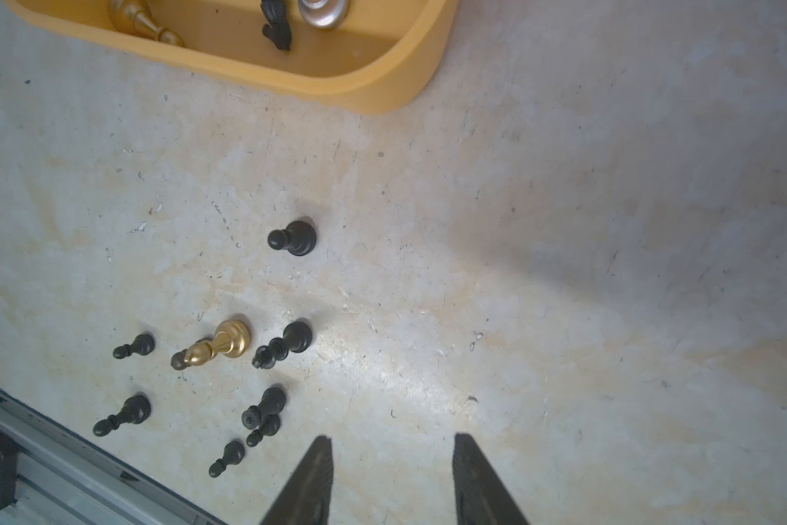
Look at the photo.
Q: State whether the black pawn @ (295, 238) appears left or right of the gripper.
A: In the photo, the black pawn @ (295, 238) is found to the left of the gripper.
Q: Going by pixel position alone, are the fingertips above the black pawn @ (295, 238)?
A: No.
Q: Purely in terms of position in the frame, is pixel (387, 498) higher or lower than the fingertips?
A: Pixel (387, 498) is lower in the frame.
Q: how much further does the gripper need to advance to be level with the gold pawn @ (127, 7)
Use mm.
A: The forward offset of the gold pawn @ (127, 7) from the gripper's fingertips along the gripper's axis is 170 millimetres.
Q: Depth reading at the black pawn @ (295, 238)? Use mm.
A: The camera depth at the black pawn @ (295, 238) is 189 millimetres.
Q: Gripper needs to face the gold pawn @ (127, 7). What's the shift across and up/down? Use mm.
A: Aiming the tool tip at the gold pawn @ (127, 7) without moving forward requires 164 millimetres to the left and 130 millimetres up.
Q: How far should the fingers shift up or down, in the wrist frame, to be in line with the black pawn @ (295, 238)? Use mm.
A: The up/down offset of the black pawn @ (295, 238) from the tool axis, in the gripper's own frame, is 13 millimetres up.
